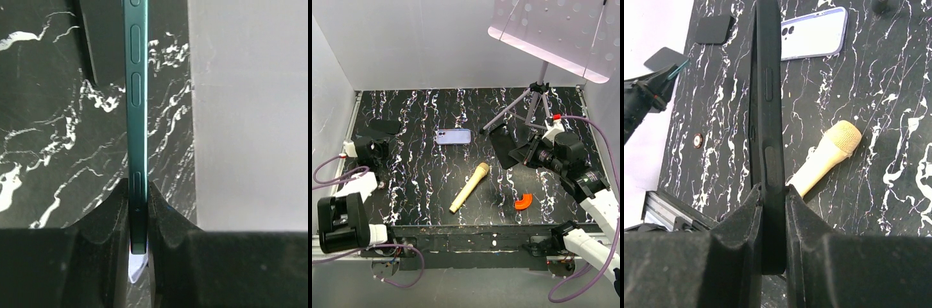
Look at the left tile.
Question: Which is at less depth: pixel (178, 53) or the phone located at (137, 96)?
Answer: phone located at (137, 96)

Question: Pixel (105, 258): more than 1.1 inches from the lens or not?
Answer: Yes.

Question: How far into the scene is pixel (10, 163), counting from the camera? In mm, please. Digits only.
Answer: 188

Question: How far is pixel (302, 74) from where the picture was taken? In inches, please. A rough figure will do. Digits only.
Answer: 17

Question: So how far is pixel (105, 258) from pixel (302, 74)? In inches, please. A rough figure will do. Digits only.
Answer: 20

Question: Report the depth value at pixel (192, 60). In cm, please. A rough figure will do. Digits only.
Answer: 50

